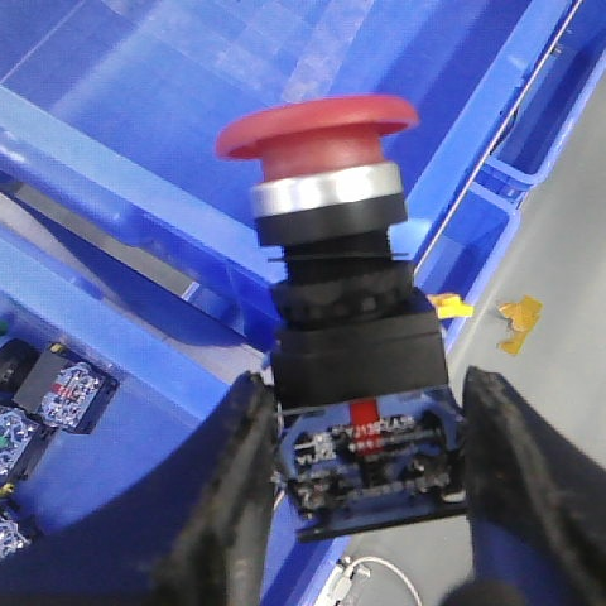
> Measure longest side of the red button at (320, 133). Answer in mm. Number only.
40
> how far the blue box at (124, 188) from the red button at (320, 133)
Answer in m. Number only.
0.158
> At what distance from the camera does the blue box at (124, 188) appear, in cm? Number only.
24.7
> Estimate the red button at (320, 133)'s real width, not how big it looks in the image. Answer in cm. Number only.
1.3
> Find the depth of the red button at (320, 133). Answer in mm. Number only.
115
